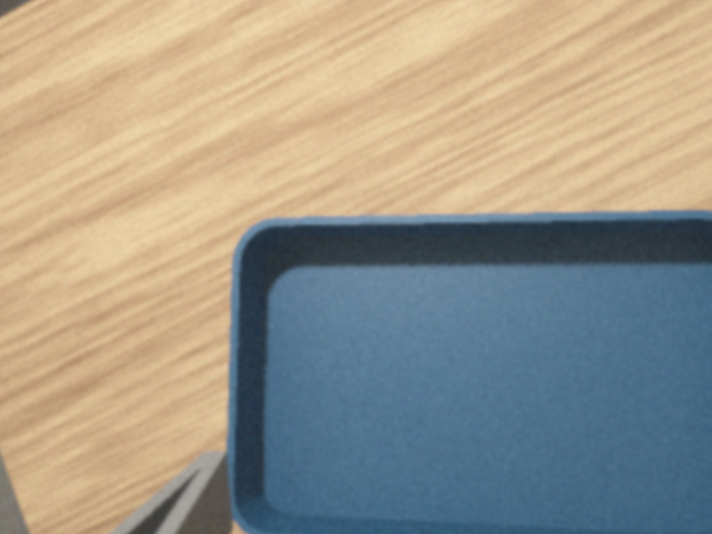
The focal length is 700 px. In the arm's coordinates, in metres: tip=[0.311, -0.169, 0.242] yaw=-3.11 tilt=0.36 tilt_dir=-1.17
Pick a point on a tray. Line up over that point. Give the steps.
Tray: pixel (497, 383)
Going straight down, the gripper lands at: (499, 382)
Gap right in the image ≈ -0.001 m
Gap up in the image ≈ -0.001 m
Image right, in the arm's axes = (cos(yaw), sin(yaw)) = (cos(-3.11), sin(-3.11)) = (-1.000, -0.032)
Image up, in the arm's axes = (-sin(yaw), cos(yaw)) = (0.032, -1.000)
Move = gap right * image right + gap up * image up = -0.001 * (-1.000, -0.032) + (-0.001) * (0.032, -1.000) = (0.001, 0.001) m
New position = tip + move = (0.311, -0.169) + (0.001, 0.001) = (0.312, -0.168) m
Length of the move = sqrt(0.001^2 + 0.001^2) = 0.001 m
Lined up before the move (within 0.02 m)? 0.001 < 0.02, so yes
